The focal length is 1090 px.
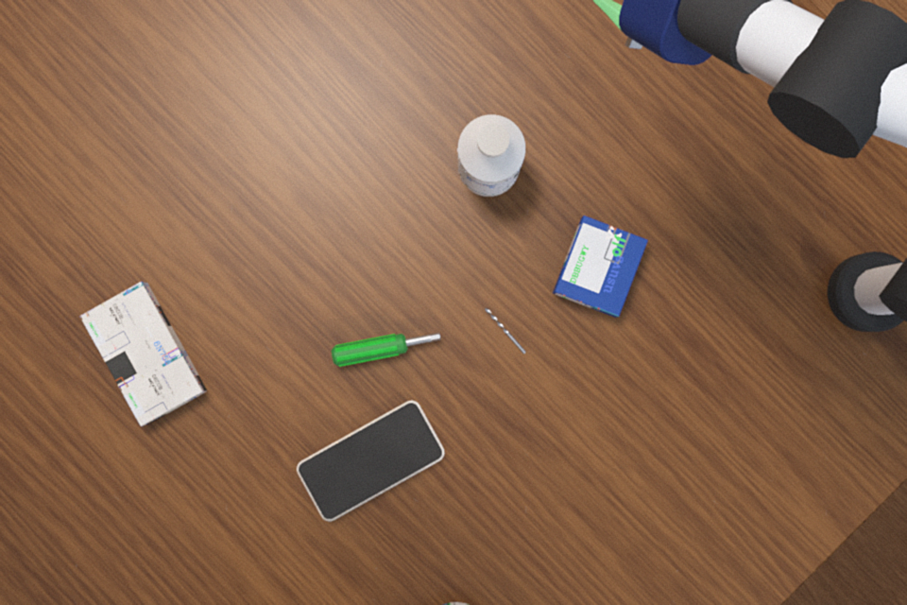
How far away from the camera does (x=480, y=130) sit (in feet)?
3.33

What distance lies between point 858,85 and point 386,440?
661mm

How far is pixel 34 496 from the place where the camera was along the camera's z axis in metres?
1.15

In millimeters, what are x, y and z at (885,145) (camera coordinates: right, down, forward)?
(459, -167, 1162)

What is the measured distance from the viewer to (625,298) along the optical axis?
113.0 centimetres

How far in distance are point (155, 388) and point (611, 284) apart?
0.48 metres

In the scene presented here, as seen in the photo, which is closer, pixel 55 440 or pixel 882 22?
pixel 882 22

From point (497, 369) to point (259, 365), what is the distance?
0.823 ft

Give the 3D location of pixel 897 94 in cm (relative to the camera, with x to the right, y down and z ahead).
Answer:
(25.0, -11.7, 61.6)

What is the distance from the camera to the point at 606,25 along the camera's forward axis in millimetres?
1168

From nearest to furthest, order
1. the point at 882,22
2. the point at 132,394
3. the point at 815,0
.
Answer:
the point at 882,22 → the point at 132,394 → the point at 815,0

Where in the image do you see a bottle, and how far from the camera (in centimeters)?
(490, 155), 101.6 centimeters

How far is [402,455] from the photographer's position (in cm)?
114.1

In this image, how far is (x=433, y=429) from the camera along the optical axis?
114.7cm

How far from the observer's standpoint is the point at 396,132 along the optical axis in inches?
45.81

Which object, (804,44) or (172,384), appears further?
(172,384)

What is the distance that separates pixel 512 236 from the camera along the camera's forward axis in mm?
1159

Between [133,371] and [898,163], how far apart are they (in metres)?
0.83
